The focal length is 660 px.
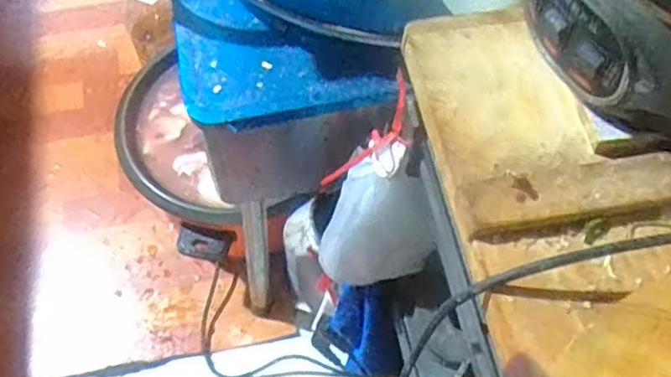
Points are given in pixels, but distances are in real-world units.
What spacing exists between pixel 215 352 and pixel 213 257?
16.6cm

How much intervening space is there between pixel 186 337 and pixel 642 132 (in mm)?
844

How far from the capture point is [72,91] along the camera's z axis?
1224 mm

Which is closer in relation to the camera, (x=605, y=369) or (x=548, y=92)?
(x=605, y=369)

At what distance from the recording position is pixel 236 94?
2.061ft

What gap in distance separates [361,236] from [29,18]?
105.8 centimetres

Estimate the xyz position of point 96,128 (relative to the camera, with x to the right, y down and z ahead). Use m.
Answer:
(-0.453, -0.113, 1.244)

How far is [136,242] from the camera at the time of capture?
1.14 meters

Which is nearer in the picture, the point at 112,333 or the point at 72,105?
the point at 112,333

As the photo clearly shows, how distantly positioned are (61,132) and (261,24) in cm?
70.3

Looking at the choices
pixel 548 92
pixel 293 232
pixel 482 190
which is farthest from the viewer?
pixel 293 232

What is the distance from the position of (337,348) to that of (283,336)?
5.32 inches

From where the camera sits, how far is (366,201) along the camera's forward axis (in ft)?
1.94

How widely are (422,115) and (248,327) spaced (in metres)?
0.69

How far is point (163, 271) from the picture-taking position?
1.14 m

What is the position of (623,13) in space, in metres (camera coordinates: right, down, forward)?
(0.175, -0.106, 0.401)

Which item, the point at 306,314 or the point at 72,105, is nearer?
the point at 306,314

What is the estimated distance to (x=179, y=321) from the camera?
3.646 ft

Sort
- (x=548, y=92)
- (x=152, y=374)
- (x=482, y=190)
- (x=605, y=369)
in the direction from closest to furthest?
(x=605, y=369)
(x=482, y=190)
(x=548, y=92)
(x=152, y=374)

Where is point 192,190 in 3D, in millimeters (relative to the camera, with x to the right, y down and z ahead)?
(-222, 3, 1019)

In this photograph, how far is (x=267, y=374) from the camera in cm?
105.8

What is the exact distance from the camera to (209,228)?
101.2cm

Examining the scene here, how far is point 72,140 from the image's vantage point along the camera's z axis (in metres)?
1.22
